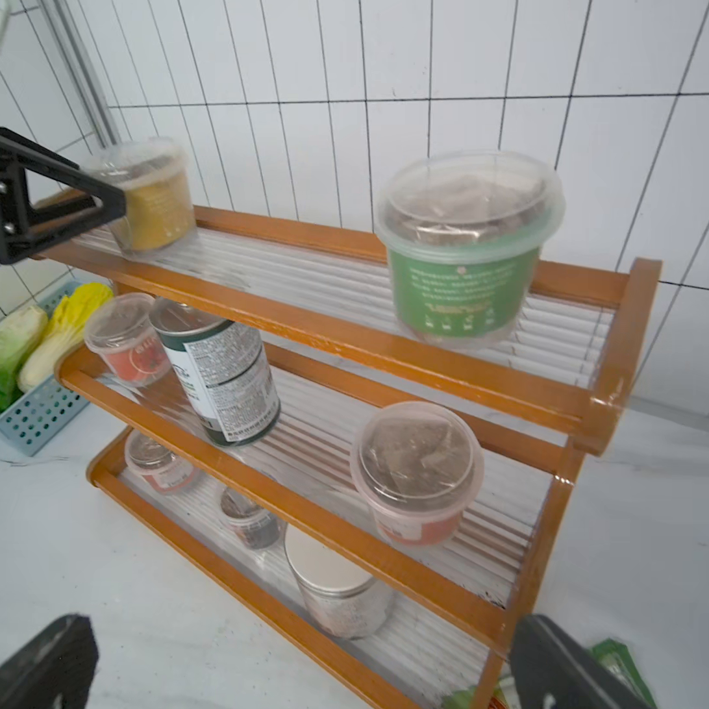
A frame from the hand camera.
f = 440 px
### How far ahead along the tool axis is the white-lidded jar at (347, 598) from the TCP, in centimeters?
It's 16.8 cm.

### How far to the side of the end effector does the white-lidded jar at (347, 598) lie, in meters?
About 0.030 m to the right, I think.

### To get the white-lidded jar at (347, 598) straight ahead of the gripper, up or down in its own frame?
The gripper should go down.

